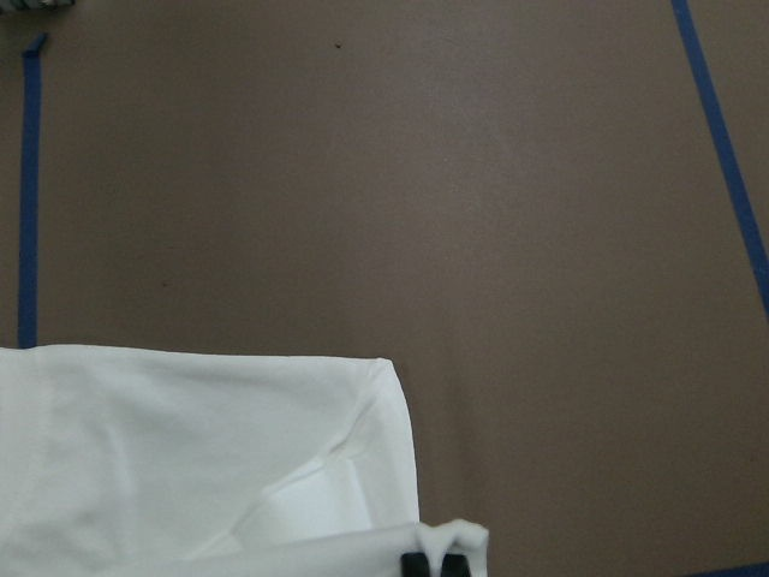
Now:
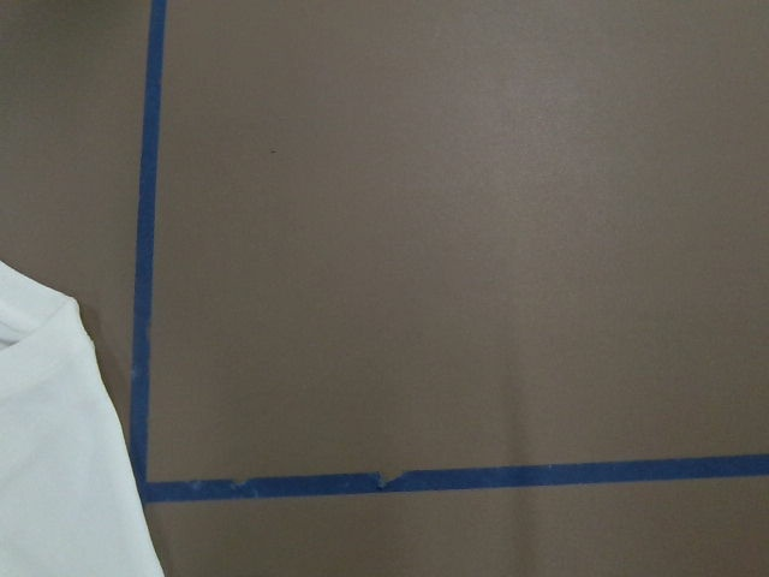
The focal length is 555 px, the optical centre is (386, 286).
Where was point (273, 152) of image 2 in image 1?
[165, 284]
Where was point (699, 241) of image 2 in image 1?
[611, 351]
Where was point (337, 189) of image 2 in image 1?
[236, 321]
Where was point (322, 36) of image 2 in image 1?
[212, 152]
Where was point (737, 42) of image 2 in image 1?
[633, 139]
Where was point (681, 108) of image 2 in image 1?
[584, 211]
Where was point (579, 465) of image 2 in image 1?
out of view
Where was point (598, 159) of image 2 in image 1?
[506, 270]
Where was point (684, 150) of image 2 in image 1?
[590, 256]
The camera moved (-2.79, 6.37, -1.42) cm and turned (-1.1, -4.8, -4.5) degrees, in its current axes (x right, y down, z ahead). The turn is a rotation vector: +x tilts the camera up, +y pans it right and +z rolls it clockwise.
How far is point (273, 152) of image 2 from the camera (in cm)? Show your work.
Same point in image 1: (165, 284)
Lens distortion: small
Corrected for the turn = (165, 284) rotated by (1.1, 4.8, 4.5) degrees = (218, 259)
Disparity in y = 259 − 152 = 107 px
Pixels from centre = 259 − 286 = -27 px
Depth = (focal length × move down − pixels from centre × move ahead) ÷ disparity = (555 × 6.37 − (-27) × (-1.42)) ÷ 107 = (3535.35 − 38.34) ÷ 107 = 3497.01 ÷ 107 = 32.7 cm
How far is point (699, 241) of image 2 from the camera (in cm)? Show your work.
Same point in image 1: (611, 351)
Lens distortion: small
Corrected for the turn = (611, 351) rotated by (1.1, 4.8, 4.5) degrees = (661, 362)
Disparity in y = 362 − 241 = 121 px
Pixels from centre = 362 − 286 = 76 px
Depth = (focal length × move down − pixels from centre × move ahead) ÷ disparity = (555 × 6.37 − 76 × (-1.42)) ÷ 121 = (3535.35 − (-107.92)) ÷ 121 = 3643.27 ÷ 121 = 30.1 cm
